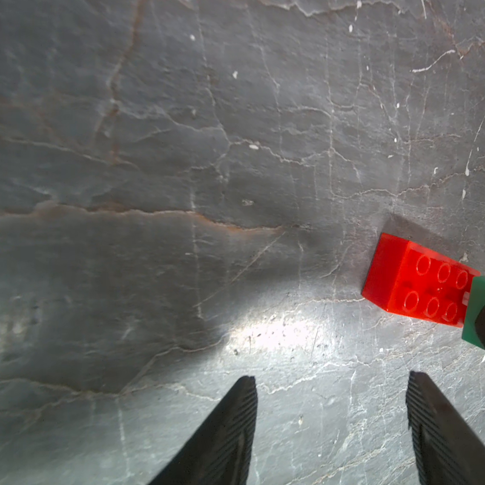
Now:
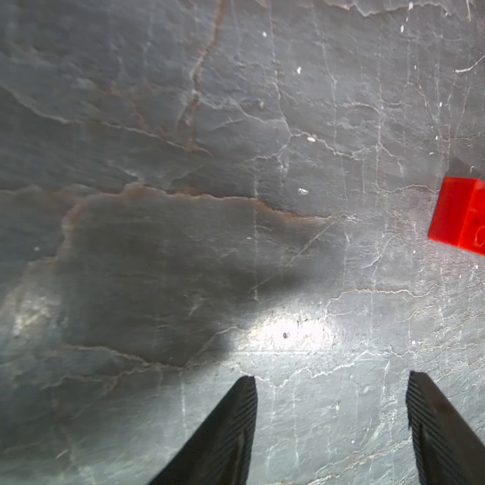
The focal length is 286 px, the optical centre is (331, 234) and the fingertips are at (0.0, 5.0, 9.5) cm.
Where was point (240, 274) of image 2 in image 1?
[180, 292]
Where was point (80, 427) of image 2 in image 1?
out of view
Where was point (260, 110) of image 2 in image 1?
[193, 118]
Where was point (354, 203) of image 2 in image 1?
[306, 211]
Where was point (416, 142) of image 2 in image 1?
[373, 145]
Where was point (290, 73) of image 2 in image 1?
[225, 78]
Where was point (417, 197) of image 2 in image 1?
[377, 201]
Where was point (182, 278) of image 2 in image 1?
[111, 300]
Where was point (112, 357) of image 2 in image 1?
[33, 389]
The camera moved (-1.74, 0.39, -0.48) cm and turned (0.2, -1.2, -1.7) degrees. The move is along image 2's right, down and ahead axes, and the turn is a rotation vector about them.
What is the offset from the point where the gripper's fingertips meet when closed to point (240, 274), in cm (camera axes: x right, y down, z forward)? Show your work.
Same point in image 1: (180, 292)
Lens distortion: small
With the camera's turn undone = (180, 292) rotated by (-0.2, 1.2, 1.7) degrees = (186, 288)
Disparity in x = 186 − 240 = -54 px
Pixels from centre = 186 − 331 = -145 px
Depth = (focal length × move right − pixels from centre × move ahead) ÷ disparity = (286 × (-1.74) − (-145) × (-0.48)) ÷ (-54) = (-497.64 − 69.6) ÷ (-54) = -567.24 ÷ (-54) = 10.5 cm
Right of the camera = (x − centre x) × depth ÷ focal length = (240 − 331) × 10.5 ÷ 286 = -3.3 cm
Down from the camera = (y − centre y) × depth ÷ focal length = (274 − 234) × 10.5 ÷ 286 = 1.5 cm
Offset = (right, down, depth) − fingertips = (-3.3, 1.5, 10.5) − (0.0, 5.0, 9.5) = (-3.3, -3.5, 1.0) cm
Would closing now pinch that exact spot? no
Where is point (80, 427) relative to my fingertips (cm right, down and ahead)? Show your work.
Same point in image 1: out of view, so can't triangulate
Depth by eye ≈ 8.8 cm
Right of the camera ≈ -7.8 cm
Down from the camera ≈ 5.6 cm
Offset = (right, down, depth) − fingertips = (-7.8, 5.6, 8.8) − (0.0, 5.0, 9.5) = (-7.8, 0.6, -0.7) cm
Would closing now pinch that exact spot? no
